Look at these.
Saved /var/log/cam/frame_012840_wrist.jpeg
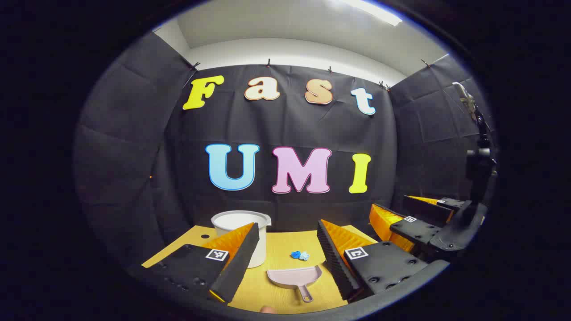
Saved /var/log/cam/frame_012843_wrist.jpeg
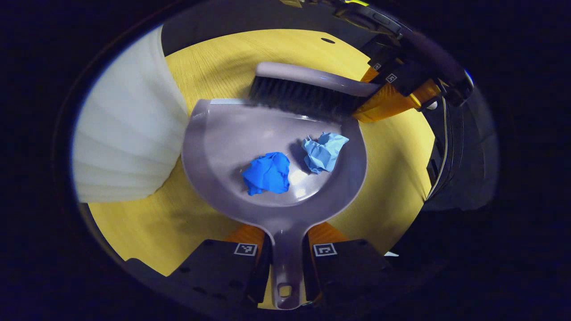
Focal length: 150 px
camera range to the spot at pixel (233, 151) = 14.3 cm
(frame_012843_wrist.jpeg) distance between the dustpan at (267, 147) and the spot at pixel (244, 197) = 6.5 cm
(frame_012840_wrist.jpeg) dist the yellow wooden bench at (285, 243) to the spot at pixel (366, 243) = 72.0 cm
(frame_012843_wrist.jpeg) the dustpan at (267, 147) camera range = 15.1 cm
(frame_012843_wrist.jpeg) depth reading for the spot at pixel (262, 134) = 15.0 cm
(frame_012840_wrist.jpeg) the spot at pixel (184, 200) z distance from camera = 72.3 cm
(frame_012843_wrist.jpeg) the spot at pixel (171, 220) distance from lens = 12.9 cm
